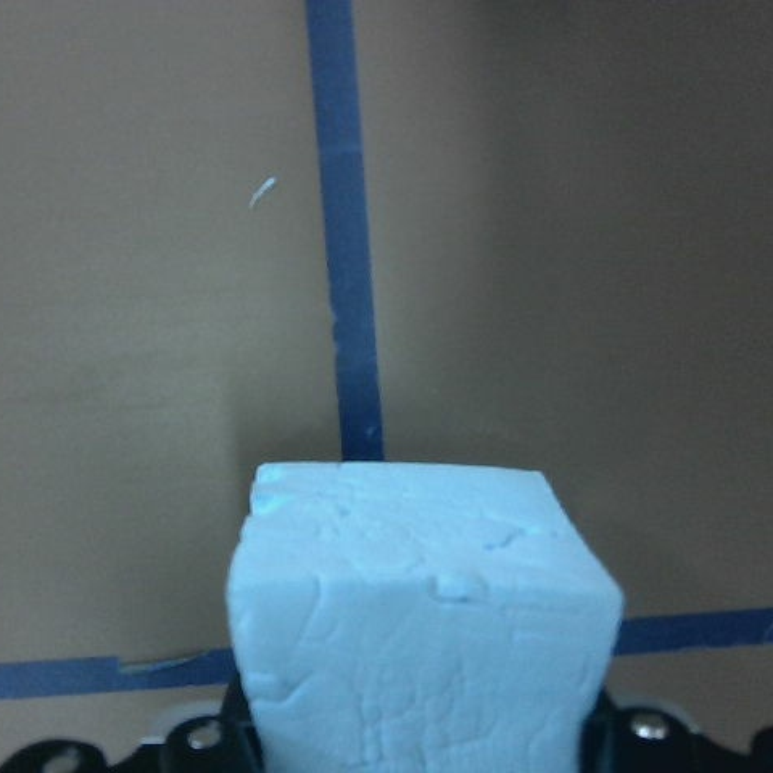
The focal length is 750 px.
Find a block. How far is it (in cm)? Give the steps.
Position in the image: (425, 612)
Endpoints: (229, 617), (619, 617)
Span in the image = 619 - 229 = 390 px
Actual span ~ 6.0 cm
Distance from the camera = focal length * actual span / span in the image = 750 * 6.0 / 390 = 11.5 cm
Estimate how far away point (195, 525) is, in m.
0.182
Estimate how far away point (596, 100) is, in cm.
16.4
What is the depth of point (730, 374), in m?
0.176
